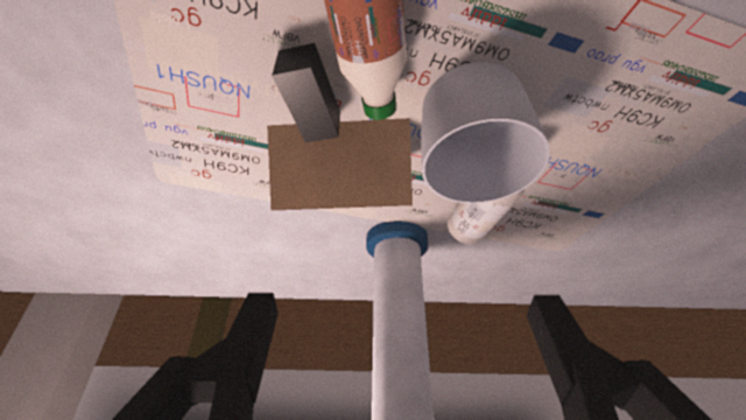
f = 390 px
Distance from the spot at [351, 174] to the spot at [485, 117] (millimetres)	152 millimetres
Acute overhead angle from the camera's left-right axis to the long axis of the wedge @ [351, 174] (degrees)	4 degrees
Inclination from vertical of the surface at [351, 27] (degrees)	71 degrees
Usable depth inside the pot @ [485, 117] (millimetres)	77 millimetres
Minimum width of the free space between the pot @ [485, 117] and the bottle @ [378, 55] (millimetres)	26 millimetres
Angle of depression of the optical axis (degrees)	36 degrees
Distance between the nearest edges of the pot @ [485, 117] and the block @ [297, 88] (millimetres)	76 millimetres
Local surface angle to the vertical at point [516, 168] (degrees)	3 degrees
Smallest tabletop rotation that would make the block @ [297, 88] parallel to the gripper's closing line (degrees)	77 degrees
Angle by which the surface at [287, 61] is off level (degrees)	90 degrees
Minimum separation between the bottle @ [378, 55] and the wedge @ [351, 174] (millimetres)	38 millimetres
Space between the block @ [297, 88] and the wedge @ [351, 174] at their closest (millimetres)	7 millimetres
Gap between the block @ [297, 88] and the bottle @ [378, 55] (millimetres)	21 millimetres
